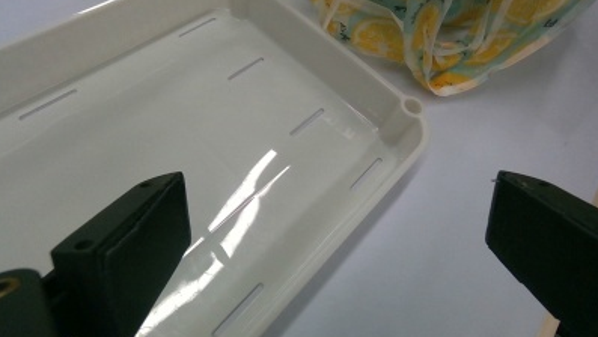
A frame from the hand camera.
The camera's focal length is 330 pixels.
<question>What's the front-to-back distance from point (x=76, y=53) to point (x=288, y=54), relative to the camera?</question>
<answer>1.9 inches</answer>
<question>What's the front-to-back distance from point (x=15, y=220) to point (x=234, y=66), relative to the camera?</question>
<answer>2.7 inches</answer>
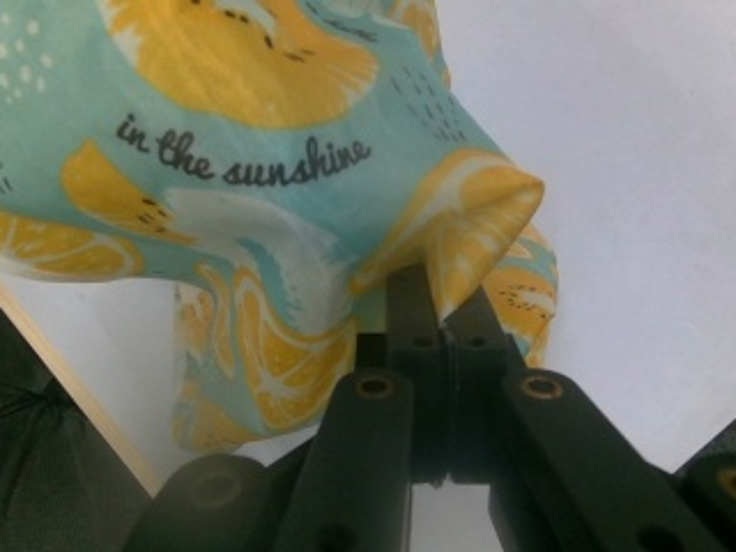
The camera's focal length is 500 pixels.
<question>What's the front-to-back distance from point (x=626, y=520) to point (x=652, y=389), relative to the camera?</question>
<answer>9.8 inches</answer>
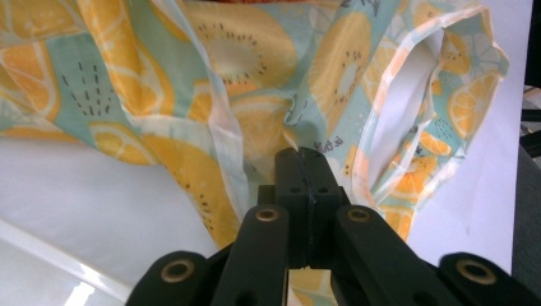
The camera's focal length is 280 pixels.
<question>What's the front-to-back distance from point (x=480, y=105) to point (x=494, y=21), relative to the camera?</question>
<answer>3.0 inches</answer>
